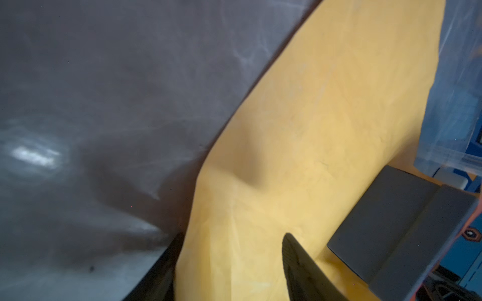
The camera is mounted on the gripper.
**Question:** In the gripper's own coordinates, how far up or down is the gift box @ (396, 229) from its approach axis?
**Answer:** Down 0.060 m.

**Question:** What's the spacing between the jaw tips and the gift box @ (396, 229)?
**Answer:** 0.187 m.

